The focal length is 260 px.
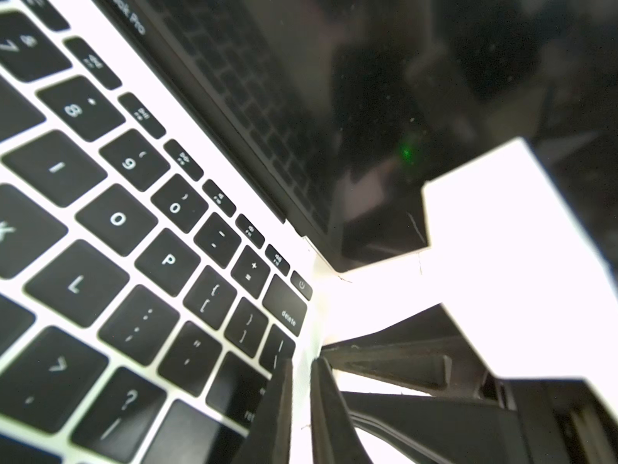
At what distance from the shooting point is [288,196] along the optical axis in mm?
134

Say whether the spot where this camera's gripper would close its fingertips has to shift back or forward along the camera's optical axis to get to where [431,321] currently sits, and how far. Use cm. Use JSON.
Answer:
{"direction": "forward", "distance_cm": 2.0}

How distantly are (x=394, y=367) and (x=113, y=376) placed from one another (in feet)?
0.404

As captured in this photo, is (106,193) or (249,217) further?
(249,217)

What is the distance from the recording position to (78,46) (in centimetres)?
7.7

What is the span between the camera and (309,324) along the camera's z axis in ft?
0.440

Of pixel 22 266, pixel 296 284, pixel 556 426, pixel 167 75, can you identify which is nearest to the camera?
pixel 22 266

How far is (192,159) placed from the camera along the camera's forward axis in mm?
100

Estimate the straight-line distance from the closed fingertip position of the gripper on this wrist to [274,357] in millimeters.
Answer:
18

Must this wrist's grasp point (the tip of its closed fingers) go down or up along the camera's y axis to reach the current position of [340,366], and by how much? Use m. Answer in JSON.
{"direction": "down", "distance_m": 0.019}

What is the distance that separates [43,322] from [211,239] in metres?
0.050

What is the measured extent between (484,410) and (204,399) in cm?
9.0

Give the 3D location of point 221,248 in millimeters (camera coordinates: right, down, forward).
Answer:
(-35, 6, 102)

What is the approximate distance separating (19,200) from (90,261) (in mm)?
20

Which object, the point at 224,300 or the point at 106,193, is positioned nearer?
the point at 106,193

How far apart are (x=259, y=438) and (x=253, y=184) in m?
0.094

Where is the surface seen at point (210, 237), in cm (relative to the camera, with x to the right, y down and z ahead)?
(-3.8, 0.2, 9.9)

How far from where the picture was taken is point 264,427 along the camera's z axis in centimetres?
6.6

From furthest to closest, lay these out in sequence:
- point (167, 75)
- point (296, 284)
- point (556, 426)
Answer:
point (296, 284)
point (167, 75)
point (556, 426)

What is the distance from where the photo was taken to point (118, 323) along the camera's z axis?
0.227 ft

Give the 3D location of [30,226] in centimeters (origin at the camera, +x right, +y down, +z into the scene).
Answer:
(-6.7, -0.1, 6.1)

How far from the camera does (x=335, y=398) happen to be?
7.5cm

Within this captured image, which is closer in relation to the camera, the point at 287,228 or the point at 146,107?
the point at 146,107

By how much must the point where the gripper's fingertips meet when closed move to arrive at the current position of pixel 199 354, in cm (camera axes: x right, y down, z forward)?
(-3.3, -1.1, -1.2)

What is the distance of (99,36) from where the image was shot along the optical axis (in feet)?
0.271

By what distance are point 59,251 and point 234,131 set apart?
7.6cm

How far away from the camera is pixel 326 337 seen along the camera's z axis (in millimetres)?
143
